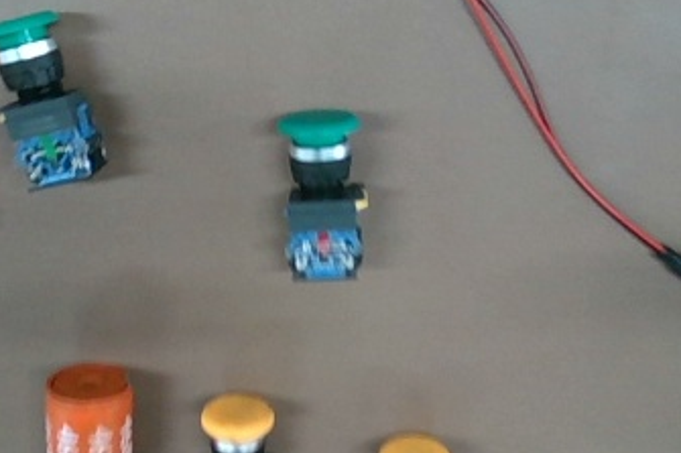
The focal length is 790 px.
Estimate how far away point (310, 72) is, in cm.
38.0
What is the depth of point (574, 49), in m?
0.369
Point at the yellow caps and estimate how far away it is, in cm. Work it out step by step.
Pixel: (238, 423)
Opposite edges: (200, 420), (275, 420)
Size in pixels = 275 - 200 = 75 px
Actual size ≈ 4.0 cm
Depth = focal length × actual size / size in pixels = 790 × 4.0 / 75 = 42.1 cm
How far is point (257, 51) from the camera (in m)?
0.378
